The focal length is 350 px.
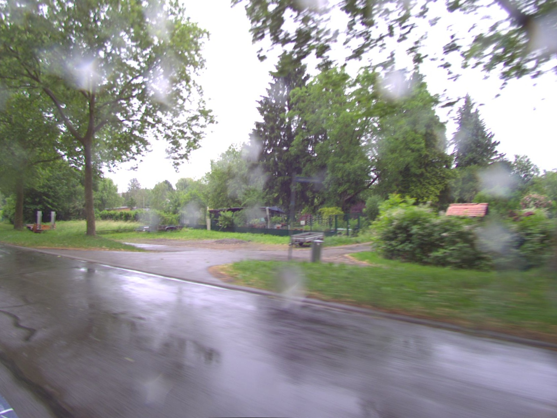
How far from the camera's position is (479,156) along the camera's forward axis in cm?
5406

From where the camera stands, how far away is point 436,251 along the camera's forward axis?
48.2ft

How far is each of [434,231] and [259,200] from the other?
873 inches

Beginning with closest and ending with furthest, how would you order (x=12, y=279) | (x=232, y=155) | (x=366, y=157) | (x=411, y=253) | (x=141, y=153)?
(x=12, y=279) → (x=411, y=253) → (x=141, y=153) → (x=366, y=157) → (x=232, y=155)

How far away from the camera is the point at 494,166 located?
48562mm

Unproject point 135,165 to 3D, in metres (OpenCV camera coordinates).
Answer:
(-7.36, -2.19, 17.37)

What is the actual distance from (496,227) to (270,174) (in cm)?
3167

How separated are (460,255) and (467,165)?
4683cm

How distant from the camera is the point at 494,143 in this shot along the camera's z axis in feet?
169

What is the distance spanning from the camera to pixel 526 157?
58285mm

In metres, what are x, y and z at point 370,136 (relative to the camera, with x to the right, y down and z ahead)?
(9.88, -7.65, 38.60)

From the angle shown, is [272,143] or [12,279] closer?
[12,279]

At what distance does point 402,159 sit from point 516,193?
30.1 feet

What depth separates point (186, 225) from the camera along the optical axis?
3637 centimetres

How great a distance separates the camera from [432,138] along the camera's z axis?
119 ft

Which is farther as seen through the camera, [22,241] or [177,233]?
[177,233]

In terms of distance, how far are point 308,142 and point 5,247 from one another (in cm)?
3391

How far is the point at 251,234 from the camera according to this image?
3071 centimetres

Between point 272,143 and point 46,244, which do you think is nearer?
point 46,244

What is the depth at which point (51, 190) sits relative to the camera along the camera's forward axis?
51234 millimetres

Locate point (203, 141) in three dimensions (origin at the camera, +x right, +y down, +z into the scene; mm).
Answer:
(-4871, -4236, 22220)

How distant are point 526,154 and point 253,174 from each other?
44470mm

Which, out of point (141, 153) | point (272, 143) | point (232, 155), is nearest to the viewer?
point (141, 153)
